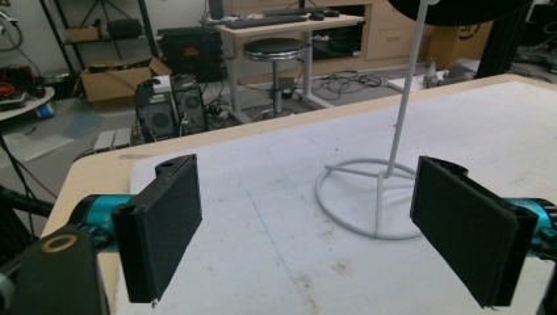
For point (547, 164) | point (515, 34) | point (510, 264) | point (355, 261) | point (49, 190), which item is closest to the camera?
point (510, 264)

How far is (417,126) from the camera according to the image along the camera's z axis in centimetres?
46.6

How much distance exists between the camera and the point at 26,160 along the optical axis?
5.427ft

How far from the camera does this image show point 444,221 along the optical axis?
3.38 inches

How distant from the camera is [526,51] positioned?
2.914m

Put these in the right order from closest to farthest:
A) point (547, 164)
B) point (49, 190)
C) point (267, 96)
point (547, 164), point (49, 190), point (267, 96)

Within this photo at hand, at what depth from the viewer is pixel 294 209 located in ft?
1.018

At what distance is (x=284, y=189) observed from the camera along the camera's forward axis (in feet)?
1.115

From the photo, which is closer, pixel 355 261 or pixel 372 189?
pixel 355 261

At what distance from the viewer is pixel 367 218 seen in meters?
0.294

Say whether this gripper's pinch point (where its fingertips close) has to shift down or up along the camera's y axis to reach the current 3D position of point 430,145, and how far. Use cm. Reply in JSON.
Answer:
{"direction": "up", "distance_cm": 2.6}

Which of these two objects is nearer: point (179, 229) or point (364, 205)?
point (179, 229)

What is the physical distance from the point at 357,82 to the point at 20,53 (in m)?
2.942

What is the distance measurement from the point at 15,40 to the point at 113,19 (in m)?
0.777

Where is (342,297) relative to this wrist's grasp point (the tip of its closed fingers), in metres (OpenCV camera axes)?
(0.040, 0.102, 0.108)

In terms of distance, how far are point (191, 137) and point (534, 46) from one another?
12.420 ft

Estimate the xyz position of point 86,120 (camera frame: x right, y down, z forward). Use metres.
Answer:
(-1.446, -0.282, 2.125)

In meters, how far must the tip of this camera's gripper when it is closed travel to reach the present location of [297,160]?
0.280

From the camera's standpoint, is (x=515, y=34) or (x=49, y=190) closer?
(x=515, y=34)

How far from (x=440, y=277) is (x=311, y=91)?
2326mm

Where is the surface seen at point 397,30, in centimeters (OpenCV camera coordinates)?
(115.8, -123.9, 276.7)

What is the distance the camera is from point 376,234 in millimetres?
269

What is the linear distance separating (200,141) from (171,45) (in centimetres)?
241.4

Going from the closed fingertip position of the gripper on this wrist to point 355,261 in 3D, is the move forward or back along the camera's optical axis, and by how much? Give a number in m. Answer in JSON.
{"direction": "forward", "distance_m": 0.135}

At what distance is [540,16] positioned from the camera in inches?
109.12

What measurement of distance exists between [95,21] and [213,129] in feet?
5.791

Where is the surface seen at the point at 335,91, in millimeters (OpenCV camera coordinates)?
(485, -567, 2433)
